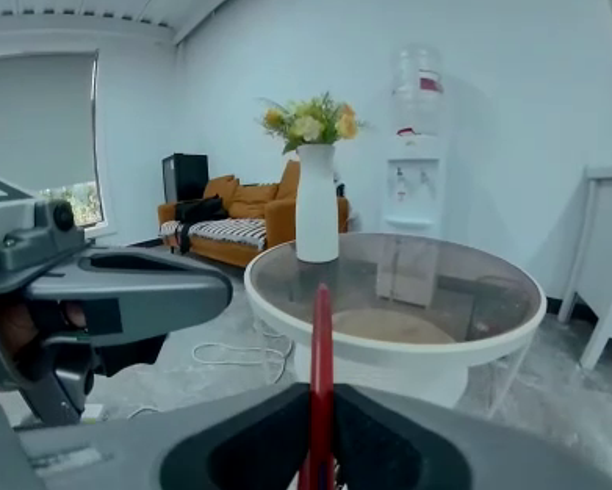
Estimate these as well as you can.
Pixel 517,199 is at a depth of 965 millimetres.
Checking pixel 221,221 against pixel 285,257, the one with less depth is pixel 285,257.
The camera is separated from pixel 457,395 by 395 millimetres.
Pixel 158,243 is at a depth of 2889 millimetres.
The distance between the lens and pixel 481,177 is 1067 millimetres.
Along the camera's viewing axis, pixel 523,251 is 983 millimetres out.
